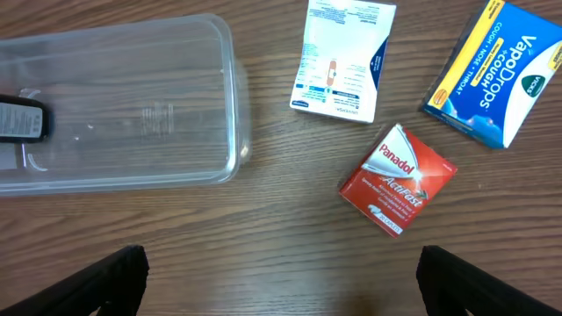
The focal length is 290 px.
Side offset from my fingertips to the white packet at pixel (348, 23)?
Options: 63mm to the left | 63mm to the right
63mm to the right

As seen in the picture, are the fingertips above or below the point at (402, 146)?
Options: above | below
below

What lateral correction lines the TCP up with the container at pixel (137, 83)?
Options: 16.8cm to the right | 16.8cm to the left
16.8cm to the left

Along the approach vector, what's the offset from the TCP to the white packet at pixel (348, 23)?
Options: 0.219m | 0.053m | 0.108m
0.219m

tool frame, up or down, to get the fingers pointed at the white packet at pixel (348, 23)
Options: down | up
up

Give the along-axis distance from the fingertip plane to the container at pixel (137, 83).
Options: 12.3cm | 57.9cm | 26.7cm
26.7cm

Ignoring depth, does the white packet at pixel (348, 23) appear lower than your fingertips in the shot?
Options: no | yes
no

